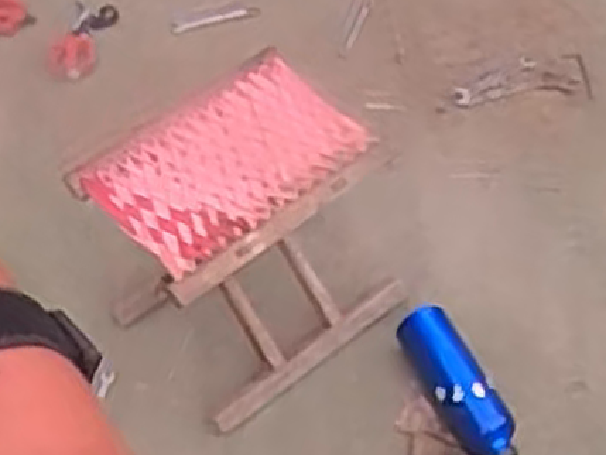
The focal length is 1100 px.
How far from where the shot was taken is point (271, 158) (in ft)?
4.26

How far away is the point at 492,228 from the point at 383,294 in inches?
7.63

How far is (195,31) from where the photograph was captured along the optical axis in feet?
6.32

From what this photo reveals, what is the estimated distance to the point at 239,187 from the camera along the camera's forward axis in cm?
127.2

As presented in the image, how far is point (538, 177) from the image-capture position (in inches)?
61.63

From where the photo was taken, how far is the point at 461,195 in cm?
157.2

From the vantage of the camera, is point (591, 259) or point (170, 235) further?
point (591, 259)

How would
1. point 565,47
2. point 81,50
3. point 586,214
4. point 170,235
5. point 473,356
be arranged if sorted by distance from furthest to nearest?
1. point 81,50
2. point 565,47
3. point 586,214
4. point 473,356
5. point 170,235

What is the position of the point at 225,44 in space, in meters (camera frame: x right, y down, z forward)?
(-0.134, -0.315, 1.923)

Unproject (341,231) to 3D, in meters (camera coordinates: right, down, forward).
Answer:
(0.053, 0.006, 1.543)

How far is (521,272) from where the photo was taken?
1496mm

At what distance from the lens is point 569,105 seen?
161.9 centimetres

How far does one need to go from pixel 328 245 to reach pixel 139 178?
1.120ft

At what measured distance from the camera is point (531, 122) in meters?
1.62

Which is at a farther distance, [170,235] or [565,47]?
[565,47]

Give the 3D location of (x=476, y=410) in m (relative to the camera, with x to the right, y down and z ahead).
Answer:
(0.209, 0.220, 1.318)

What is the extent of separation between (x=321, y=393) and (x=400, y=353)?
11.9cm

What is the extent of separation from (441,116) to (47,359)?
1.41m

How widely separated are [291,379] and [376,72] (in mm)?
595

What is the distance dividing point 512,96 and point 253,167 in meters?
0.56

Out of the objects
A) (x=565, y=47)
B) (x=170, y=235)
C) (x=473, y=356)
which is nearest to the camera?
(x=170, y=235)

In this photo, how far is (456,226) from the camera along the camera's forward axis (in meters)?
1.55
